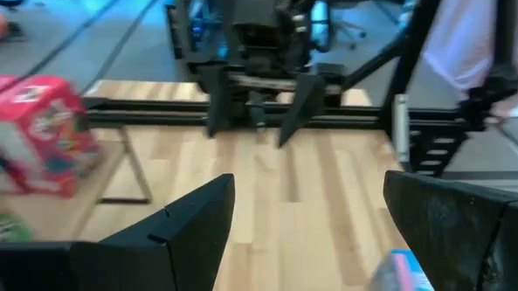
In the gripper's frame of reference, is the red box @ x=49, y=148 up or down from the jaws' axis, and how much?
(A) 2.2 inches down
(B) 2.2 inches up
(A) 2.2 inches down
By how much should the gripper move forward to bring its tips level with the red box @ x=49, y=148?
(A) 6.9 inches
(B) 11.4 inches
(A) 6.9 inches
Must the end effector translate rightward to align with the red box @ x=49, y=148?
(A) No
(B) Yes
(A) No
